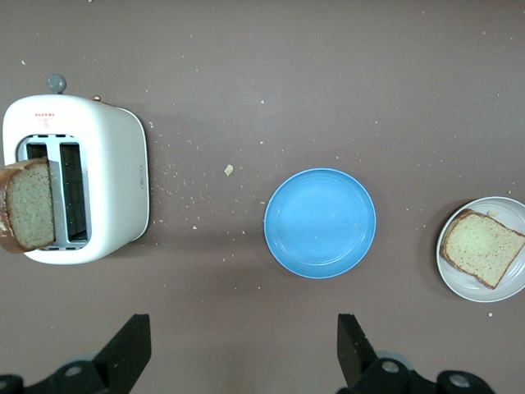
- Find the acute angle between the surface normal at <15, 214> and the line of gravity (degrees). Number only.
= 90
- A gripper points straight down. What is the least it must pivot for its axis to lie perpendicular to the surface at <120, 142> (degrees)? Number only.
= 88
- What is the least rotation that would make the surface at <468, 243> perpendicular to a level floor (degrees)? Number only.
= 87
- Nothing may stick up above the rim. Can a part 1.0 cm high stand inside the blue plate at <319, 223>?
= yes
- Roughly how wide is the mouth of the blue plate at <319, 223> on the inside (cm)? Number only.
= 18.7
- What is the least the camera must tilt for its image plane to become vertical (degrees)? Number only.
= 83
